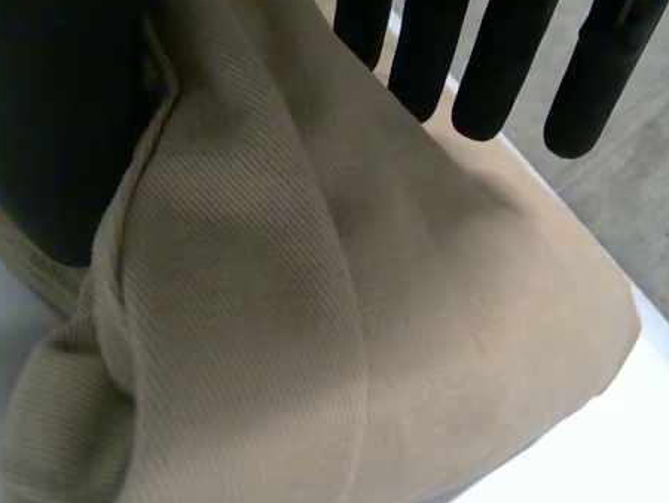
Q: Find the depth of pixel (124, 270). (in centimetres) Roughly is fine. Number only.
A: 7
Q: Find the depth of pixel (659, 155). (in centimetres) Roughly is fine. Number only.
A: 57
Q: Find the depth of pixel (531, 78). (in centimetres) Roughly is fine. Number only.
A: 66
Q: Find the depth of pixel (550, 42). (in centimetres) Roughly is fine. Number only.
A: 64
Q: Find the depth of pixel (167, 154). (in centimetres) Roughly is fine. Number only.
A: 8
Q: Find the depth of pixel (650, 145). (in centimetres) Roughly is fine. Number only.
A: 58
